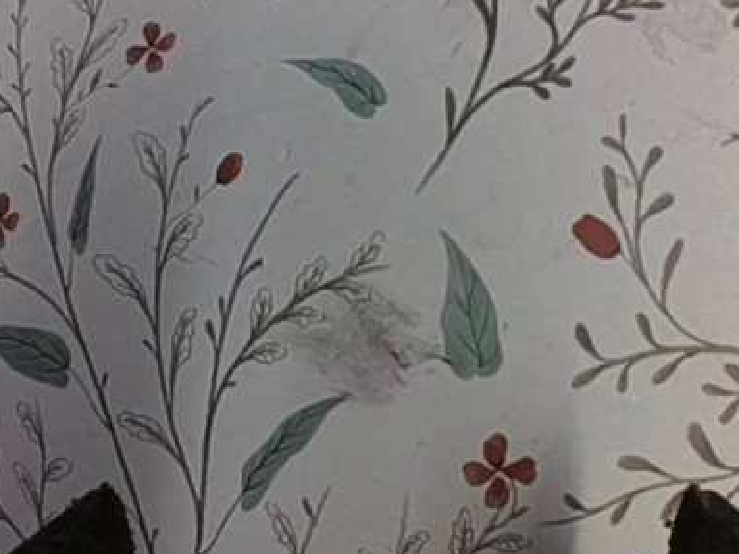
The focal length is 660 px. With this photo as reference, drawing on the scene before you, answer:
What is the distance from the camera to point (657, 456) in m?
0.128

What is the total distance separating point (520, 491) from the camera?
5.20 inches

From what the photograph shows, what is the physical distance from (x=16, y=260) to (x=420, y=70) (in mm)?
114

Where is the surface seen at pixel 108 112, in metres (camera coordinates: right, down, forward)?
(-0.068, -0.041, 0.156)

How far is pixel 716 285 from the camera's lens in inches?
5.12

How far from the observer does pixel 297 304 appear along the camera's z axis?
0.471 ft

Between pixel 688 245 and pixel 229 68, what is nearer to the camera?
pixel 688 245

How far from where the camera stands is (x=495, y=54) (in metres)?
0.143

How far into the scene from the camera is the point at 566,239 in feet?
0.447

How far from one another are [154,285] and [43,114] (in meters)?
0.060

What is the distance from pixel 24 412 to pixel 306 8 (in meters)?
0.125

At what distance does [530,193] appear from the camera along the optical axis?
139 mm

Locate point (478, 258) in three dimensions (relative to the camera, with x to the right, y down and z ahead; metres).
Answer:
(0.023, -0.004, 0.139)

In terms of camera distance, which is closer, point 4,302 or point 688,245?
point 688,245

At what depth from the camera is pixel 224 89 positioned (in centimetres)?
15.2

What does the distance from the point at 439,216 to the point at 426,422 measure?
0.044 metres

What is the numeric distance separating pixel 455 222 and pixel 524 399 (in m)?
0.041

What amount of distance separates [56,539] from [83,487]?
74mm

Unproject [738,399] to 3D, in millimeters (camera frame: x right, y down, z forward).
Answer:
(80, 29, 127)

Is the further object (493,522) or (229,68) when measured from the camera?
(229,68)

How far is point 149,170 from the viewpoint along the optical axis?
0.153 metres
